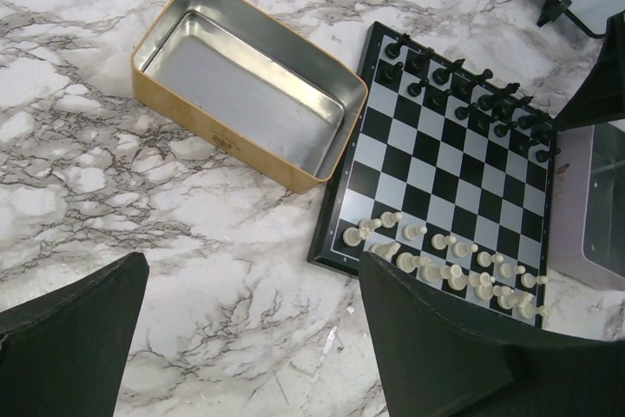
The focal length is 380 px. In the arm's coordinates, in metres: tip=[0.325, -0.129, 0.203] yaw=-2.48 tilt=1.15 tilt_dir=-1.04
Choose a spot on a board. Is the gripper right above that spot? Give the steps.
Board: at (428, 167)
Where the gripper would land: (196, 288)
Gap right in the image ≈ 0.238 m
Gap up in the image ≈ 0.129 m
Image right, in the arm's axes = (cos(yaw), sin(yaw)) = (cos(-2.48), sin(-2.48)) = (-0.789, -0.614)
Image up, in the arm's axes = (-sin(yaw), cos(yaw)) = (0.614, -0.789)
Move = gap right · image right + gap up · image up = 0.238 · (-0.789, -0.614) + 0.129 · (0.614, -0.789) = (-0.109, -0.248) m
New position = tip + move = (0.325, -0.129) + (-0.109, -0.248) = (0.216, -0.377) m
Distance to move = √((-0.109)² + (-0.248)²) = 0.271 m
Lined up (within 0.02 m)? 0.271 ≥ 0.02, so no
